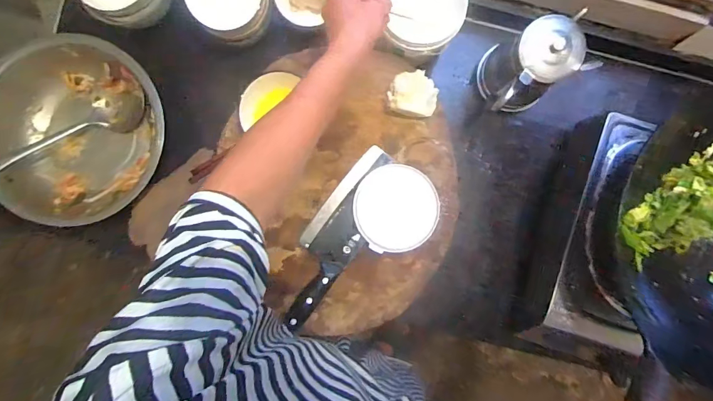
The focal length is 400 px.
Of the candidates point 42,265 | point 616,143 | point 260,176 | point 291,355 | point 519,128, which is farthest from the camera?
point 519,128

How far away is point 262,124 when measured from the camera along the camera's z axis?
0.408 metres

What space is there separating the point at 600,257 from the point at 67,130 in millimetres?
826

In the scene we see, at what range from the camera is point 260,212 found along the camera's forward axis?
402mm

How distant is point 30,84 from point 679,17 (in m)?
0.983

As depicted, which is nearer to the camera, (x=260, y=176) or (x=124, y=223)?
(x=260, y=176)

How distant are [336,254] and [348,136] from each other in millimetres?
179

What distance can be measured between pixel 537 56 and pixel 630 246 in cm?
28.5

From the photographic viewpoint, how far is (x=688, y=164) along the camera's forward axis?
20.85 inches

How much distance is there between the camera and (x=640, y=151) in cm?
55.7

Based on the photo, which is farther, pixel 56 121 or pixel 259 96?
pixel 56 121

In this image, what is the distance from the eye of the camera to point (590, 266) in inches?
22.26

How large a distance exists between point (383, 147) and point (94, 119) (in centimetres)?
47.0

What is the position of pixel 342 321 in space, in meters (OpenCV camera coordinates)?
(-0.021, 0.177, 0.581)

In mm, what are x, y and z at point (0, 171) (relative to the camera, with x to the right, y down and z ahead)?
(-510, -42, 572)

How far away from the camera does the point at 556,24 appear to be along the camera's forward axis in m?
0.543

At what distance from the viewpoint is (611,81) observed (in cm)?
65.2

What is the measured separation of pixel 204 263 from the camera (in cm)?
31.9

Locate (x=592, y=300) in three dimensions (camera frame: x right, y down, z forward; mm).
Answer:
(330, 140, 558)

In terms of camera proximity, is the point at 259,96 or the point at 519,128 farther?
the point at 519,128

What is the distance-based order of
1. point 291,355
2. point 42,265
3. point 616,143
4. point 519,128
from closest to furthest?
point 291,355 < point 42,265 < point 616,143 < point 519,128

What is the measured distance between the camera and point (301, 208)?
587 mm

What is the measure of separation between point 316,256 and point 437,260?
0.179 meters
